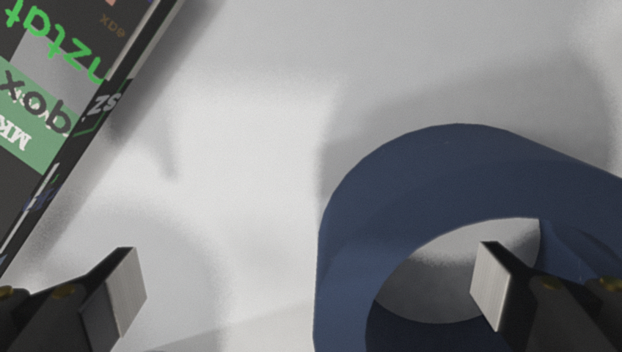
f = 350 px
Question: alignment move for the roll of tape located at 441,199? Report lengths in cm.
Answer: The offset is 3.3 cm right and 3.1 cm up.

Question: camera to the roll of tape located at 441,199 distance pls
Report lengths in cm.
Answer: Roughly 8.8 cm.

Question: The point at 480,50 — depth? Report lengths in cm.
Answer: About 12.0 cm from the camera.

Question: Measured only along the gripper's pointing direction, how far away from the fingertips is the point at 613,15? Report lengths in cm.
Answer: It's 3.2 cm.

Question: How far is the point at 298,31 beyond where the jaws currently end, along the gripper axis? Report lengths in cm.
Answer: Looks like 3.8 cm.

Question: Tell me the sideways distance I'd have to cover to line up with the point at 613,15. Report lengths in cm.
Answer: Something like 10.1 cm right.

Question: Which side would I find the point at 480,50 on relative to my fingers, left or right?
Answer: Looks like right.

